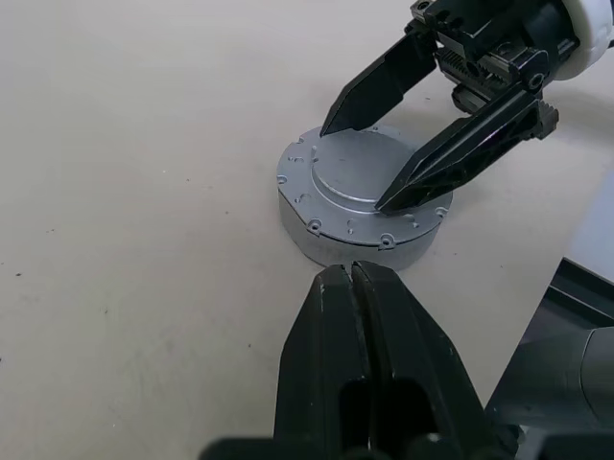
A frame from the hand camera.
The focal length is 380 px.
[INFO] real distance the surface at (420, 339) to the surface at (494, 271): 13.2 cm.
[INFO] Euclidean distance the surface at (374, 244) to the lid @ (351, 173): 3.9 cm.
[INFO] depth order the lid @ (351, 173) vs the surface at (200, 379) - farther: The lid @ (351, 173).
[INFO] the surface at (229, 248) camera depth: 17.7 cm.
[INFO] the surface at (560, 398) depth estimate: 34.8 cm.
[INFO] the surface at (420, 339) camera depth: 6.5 cm.
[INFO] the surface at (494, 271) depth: 17.7 cm.
